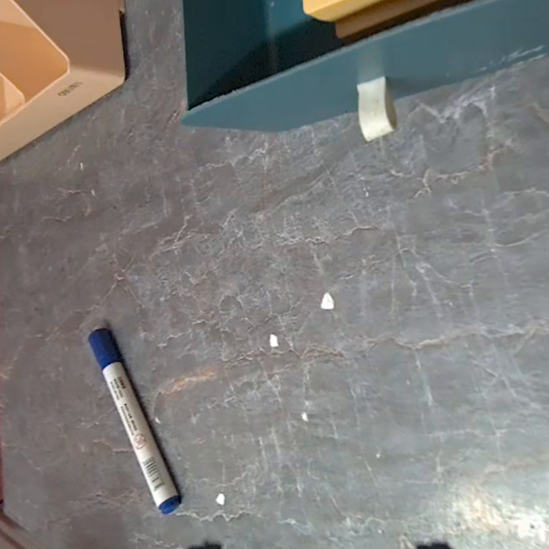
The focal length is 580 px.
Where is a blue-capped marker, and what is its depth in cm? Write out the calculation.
Pixel: (104, 346)
Opposite edges: (96, 330), (172, 511)
Size in pixels = sqrt((172 - 96)^2 + (511 - 330)^2) = 196 px
Real size ≈ 14.3 cm
Depth = focal length * real size / size in pixels = 580 * 14.3 / 196 = 42.3 cm
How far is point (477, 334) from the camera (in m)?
0.25
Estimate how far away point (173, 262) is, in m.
0.40
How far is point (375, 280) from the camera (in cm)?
28.3
